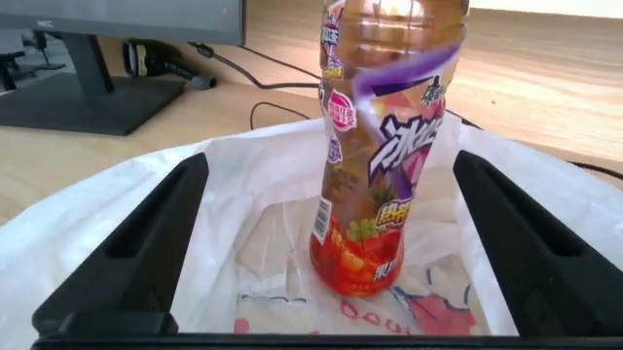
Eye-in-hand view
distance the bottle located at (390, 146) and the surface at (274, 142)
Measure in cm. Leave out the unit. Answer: 9.8
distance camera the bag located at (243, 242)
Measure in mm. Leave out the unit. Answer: 234
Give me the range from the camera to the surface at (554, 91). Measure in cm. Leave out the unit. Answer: 36.9
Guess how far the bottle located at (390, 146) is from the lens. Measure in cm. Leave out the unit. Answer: 14.9
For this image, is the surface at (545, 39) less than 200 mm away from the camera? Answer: No
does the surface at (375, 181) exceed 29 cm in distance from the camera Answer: No
